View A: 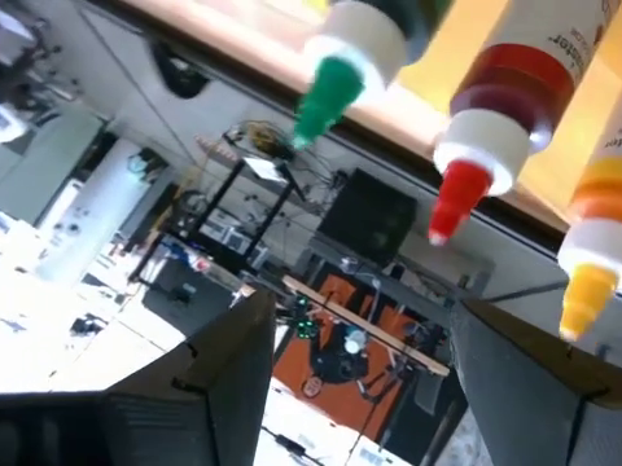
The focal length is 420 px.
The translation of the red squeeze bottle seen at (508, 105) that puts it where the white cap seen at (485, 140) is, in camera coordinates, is 0.7 centimeters to the left, 1.1 centimeters down and 0.1 centimeters back.
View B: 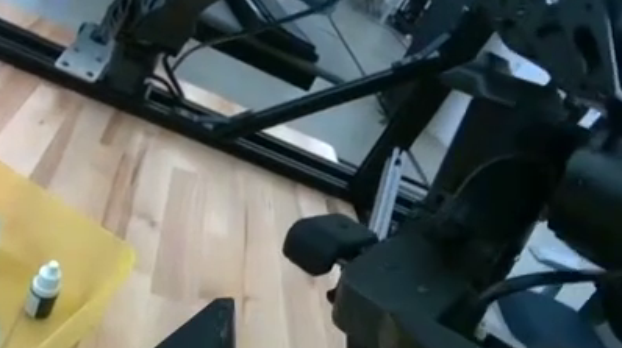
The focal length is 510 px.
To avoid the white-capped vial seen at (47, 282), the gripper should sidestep right.
